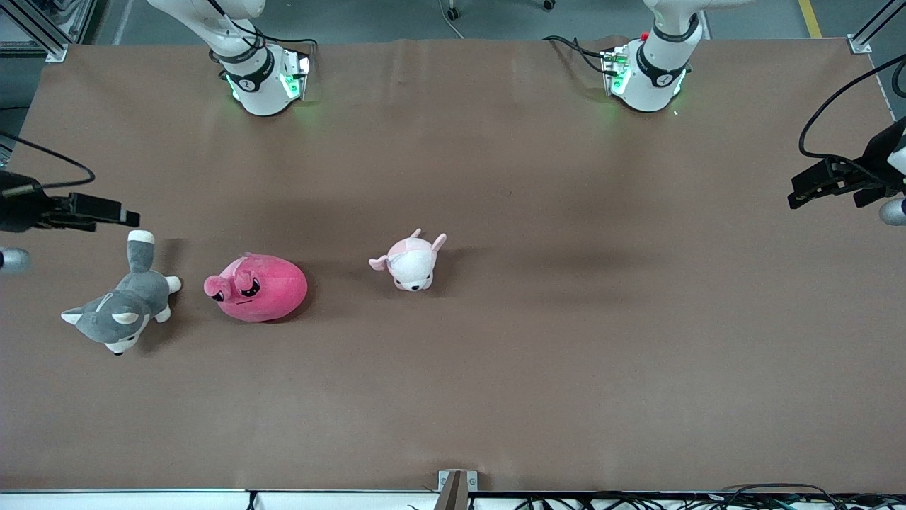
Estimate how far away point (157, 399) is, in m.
1.029
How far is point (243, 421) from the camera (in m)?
1.011
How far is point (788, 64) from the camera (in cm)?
133.5
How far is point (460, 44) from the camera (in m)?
1.355
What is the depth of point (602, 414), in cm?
100.3
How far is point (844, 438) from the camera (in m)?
0.975
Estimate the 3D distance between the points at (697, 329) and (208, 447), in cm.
110.7
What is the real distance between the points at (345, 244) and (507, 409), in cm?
54.7
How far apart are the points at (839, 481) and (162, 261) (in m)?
1.573
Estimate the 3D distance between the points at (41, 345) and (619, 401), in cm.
131.2
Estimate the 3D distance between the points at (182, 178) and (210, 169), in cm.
7.3
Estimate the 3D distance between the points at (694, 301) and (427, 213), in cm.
66.9
